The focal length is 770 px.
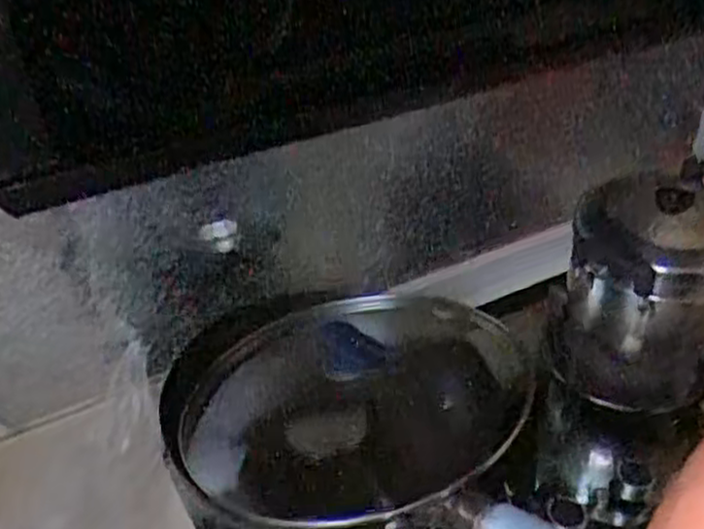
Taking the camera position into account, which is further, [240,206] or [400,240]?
[400,240]

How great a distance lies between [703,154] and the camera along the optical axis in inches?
46.13

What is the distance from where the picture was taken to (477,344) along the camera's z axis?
96.1 cm

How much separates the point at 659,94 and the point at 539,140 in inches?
6.76

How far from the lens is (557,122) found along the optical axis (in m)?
0.987

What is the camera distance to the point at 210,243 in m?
0.914

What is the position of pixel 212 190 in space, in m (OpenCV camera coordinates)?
(-0.152, -0.081, 0.833)

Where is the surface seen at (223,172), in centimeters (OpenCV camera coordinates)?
(-13.4, -9.6, 80.1)

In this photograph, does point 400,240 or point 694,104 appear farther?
point 694,104

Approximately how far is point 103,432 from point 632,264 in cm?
64.4

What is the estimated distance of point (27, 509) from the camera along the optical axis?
0.798 meters

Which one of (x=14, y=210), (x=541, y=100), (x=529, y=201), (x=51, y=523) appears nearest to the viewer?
(x=14, y=210)

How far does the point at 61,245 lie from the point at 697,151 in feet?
3.012

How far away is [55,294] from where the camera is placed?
85.8 centimetres

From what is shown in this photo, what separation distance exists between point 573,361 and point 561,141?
12.00 inches

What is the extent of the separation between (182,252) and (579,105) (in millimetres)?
508

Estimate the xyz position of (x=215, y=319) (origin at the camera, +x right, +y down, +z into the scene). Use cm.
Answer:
(-17.7, 7.1, 99.2)

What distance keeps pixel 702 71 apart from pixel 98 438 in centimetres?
95.0

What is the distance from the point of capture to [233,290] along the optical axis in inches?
38.53

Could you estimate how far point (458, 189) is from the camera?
3.156ft

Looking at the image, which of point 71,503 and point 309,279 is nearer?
point 71,503

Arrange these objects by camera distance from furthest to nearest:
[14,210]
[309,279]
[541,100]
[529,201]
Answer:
[529,201] → [309,279] → [541,100] → [14,210]

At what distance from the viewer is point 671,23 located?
96.7 centimetres
